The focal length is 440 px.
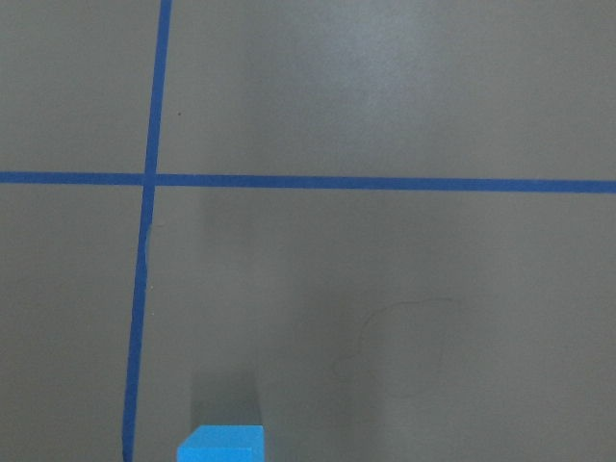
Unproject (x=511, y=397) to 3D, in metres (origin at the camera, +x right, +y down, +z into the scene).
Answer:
(0.149, 0.124, 0.325)

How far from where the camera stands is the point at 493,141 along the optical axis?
1.154 feet

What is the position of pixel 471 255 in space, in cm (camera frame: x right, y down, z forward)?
(12.5, 2.0, 34.1)

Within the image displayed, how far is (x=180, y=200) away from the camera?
36.1 centimetres

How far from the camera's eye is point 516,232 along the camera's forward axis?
34.1 cm

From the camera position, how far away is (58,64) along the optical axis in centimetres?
38.3

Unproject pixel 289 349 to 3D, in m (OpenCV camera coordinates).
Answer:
(-0.015, 0.092, 0.340)

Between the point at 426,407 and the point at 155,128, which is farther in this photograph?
the point at 155,128

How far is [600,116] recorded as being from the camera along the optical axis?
34.9 centimetres

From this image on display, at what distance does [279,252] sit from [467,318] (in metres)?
0.151

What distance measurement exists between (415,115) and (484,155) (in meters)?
0.063

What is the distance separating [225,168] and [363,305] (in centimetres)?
15.5

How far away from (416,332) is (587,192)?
17.1cm

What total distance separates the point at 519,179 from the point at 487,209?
35mm

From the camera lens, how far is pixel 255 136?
36.4 cm

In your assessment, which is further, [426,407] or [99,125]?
[99,125]

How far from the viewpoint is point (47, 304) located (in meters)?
0.355

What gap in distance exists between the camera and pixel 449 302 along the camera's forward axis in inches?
13.28

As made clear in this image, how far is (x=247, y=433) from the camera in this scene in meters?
0.311

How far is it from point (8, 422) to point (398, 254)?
0.331m

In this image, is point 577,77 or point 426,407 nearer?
point 426,407
